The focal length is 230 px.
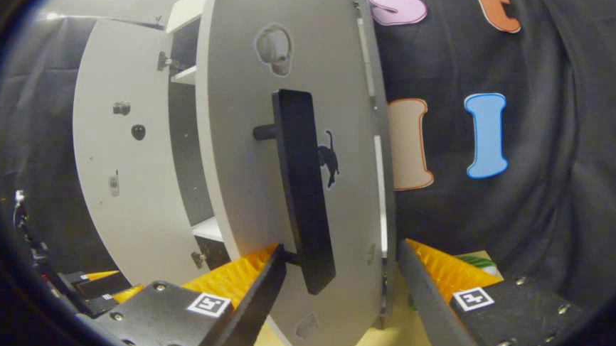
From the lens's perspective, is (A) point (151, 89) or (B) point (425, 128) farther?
(B) point (425, 128)

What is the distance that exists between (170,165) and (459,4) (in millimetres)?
982

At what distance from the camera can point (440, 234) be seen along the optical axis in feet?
1.964

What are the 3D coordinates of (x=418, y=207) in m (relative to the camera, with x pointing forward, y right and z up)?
(0.610, 0.323, -0.122)

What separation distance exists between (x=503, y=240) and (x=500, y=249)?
0.040 m

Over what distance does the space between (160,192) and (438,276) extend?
1.736 feet

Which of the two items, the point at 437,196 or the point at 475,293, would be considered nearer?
the point at 475,293

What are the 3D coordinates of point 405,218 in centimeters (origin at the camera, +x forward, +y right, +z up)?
(63.4, 29.2, -16.4)

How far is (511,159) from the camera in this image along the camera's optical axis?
45.9 centimetres

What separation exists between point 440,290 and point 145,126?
0.552 metres

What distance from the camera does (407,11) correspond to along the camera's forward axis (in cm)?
47.5

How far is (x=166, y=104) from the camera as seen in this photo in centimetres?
44.9

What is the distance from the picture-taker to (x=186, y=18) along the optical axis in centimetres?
38.5

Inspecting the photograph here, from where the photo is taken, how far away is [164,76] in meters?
0.424

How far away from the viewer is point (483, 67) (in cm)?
43.3

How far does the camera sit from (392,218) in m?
0.312

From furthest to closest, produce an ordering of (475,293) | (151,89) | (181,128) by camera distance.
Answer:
1. (181,128)
2. (151,89)
3. (475,293)
